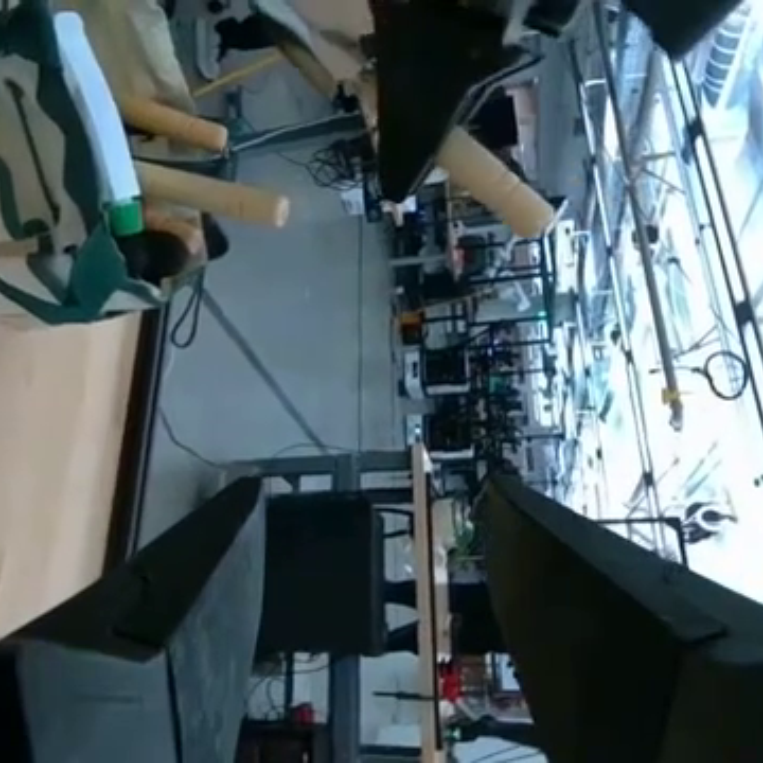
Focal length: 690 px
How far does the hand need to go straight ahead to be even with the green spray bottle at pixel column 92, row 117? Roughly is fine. 23 cm.
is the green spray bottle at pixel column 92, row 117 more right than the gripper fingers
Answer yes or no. No.
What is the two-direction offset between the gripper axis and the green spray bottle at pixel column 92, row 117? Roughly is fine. Left: 10 cm; up: 6 cm.
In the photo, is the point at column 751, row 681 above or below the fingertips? Below.
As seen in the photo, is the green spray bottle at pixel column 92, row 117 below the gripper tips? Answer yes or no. No.
